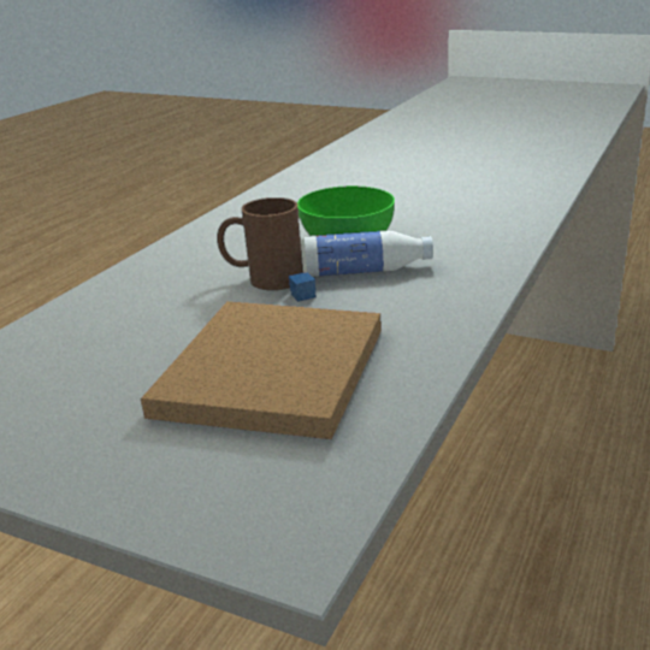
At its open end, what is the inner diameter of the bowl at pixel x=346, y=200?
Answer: ~135 millimetres
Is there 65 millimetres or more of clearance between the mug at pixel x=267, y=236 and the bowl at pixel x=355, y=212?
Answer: no
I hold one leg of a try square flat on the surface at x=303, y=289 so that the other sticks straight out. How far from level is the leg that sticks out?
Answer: ~1°
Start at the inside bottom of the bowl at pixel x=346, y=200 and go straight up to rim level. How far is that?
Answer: ~60 millimetres
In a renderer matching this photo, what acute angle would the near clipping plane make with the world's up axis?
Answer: ~28°
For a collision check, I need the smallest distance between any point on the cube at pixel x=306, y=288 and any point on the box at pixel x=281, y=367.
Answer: ~56 millimetres
